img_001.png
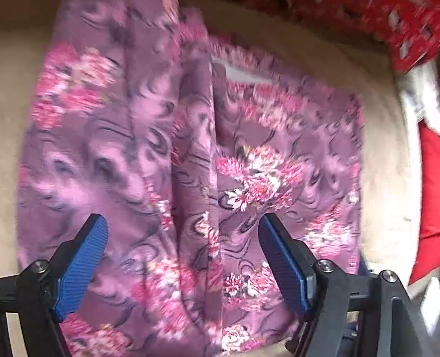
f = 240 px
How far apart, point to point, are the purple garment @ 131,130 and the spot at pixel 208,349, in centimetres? roughly 20.2 centimetres
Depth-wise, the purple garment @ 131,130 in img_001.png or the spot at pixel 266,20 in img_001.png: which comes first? the purple garment @ 131,130 in img_001.png
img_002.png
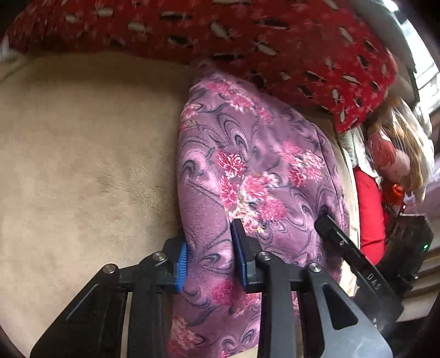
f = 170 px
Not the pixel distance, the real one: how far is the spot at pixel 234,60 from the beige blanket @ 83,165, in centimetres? roughly 25.9 centimetres
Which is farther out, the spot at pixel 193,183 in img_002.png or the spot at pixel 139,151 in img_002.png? the spot at pixel 139,151 in img_002.png
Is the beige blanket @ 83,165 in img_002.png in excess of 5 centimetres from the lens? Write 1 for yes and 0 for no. 1
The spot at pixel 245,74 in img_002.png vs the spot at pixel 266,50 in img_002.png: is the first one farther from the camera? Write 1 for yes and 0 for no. 1
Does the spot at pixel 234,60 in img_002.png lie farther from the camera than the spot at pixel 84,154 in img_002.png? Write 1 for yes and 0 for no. 1
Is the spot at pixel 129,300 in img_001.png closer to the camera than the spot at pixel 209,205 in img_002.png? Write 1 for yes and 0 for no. 0
